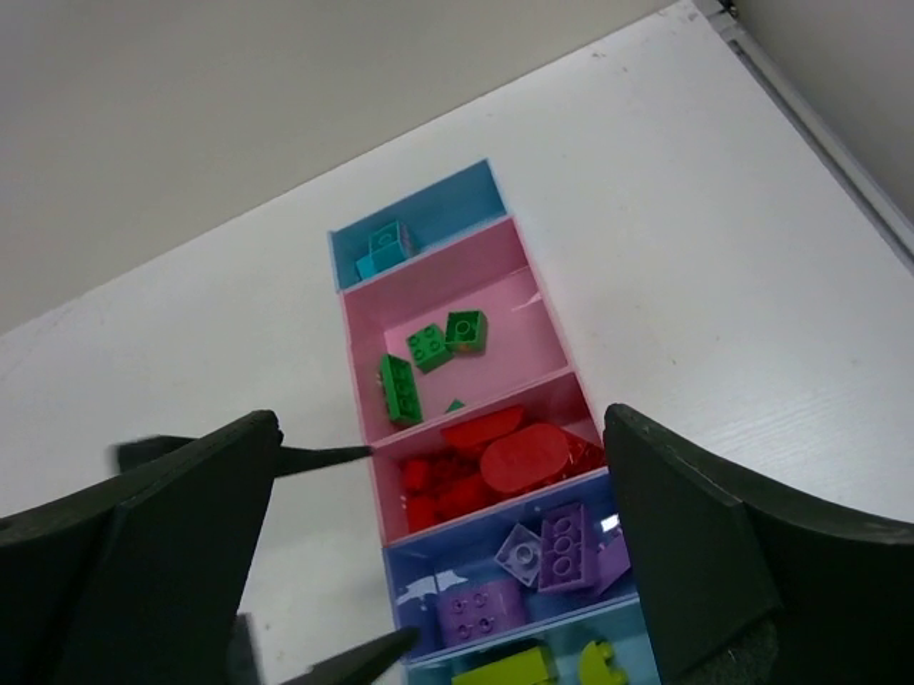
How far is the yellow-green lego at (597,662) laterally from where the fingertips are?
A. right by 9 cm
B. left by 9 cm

A

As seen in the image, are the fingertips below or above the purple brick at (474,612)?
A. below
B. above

B

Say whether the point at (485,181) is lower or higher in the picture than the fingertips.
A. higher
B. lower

A

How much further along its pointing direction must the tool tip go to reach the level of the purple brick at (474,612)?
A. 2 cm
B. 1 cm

A

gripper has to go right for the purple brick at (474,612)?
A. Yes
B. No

A

